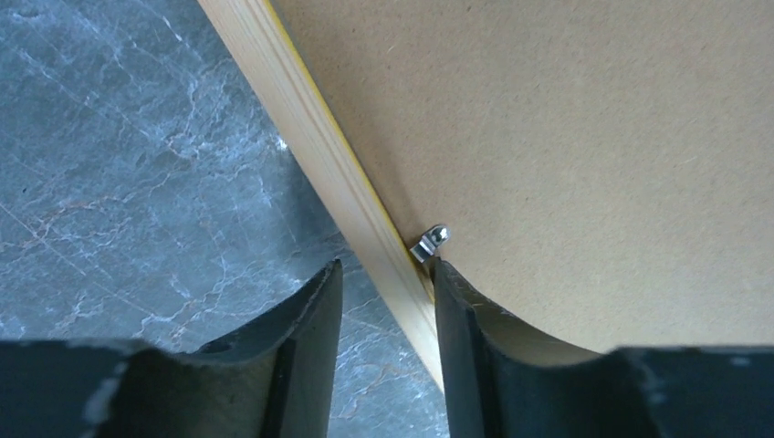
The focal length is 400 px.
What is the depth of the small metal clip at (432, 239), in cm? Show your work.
Real size ≈ 1.6 cm
Edge pixels: (415, 257), (445, 227)
Size in pixels = sqrt((445 - 415)^2 + (257 - 227)^2) = 42 px
Depth = focal length * real size / size in pixels = 400 * 1.6 / 42 = 15.2 cm
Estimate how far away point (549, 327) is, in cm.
17.5
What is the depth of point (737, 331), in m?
0.185
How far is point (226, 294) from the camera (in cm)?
16.1
